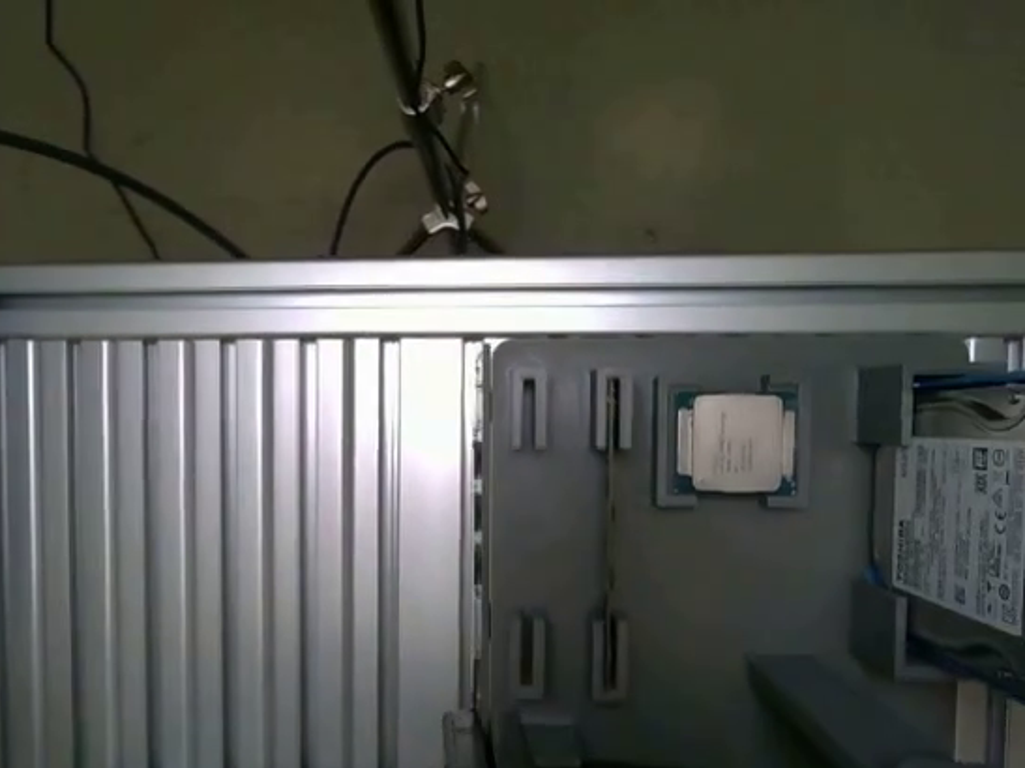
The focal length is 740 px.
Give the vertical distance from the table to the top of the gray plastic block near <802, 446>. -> About 2.0 centimeters
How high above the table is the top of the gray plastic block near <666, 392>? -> About 1.8 centimeters
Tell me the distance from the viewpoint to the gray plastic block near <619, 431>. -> About 31.4 centimeters
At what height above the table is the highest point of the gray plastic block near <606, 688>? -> About 2.8 centimeters
